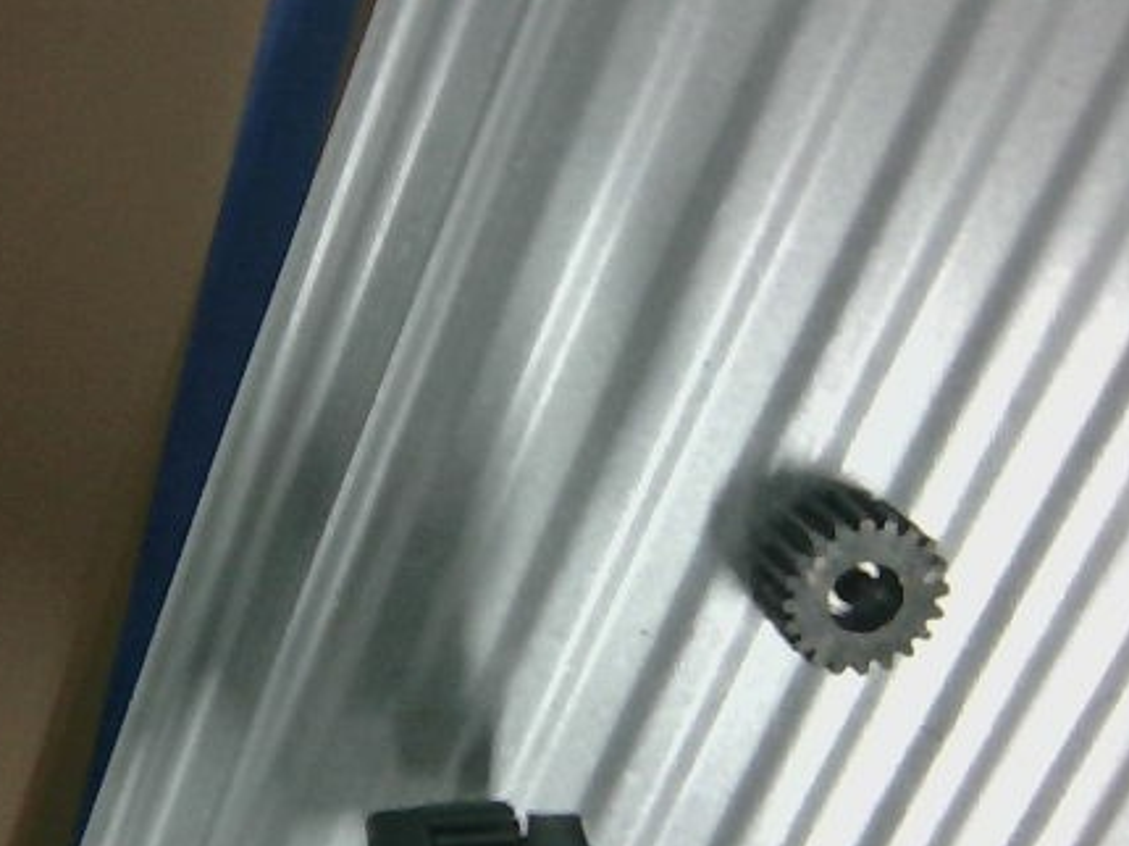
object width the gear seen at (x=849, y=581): 2.3 centimeters.
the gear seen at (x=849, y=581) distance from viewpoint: 15.1 centimeters.
